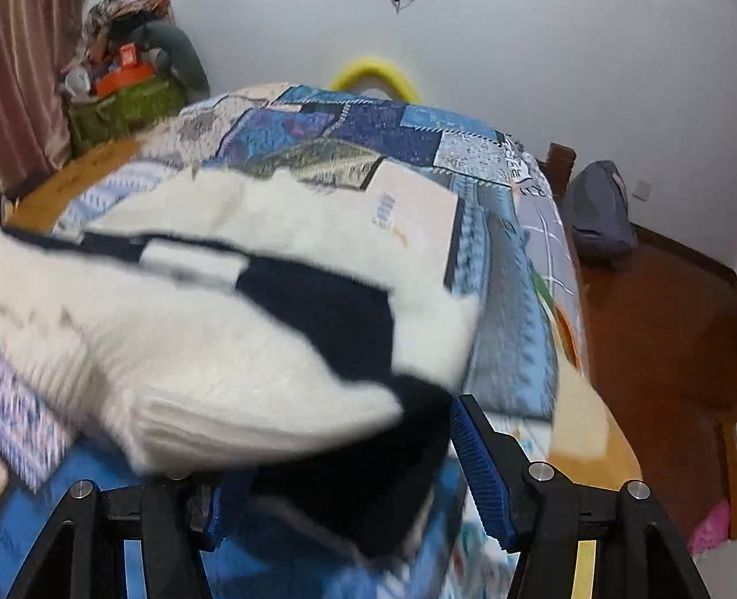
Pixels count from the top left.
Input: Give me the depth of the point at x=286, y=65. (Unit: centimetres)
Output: The depth is 132.1 centimetres.
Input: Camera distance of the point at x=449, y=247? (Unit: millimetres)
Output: About 277 millimetres.
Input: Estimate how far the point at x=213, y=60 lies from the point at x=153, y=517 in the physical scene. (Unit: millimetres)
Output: Around 1929 millimetres, point to point.
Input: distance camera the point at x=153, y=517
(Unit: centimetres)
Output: Roughly 5.3 centimetres from the viewpoint.
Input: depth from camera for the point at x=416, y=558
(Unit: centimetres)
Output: It's about 14.3 centimetres away.
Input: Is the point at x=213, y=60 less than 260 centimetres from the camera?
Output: yes
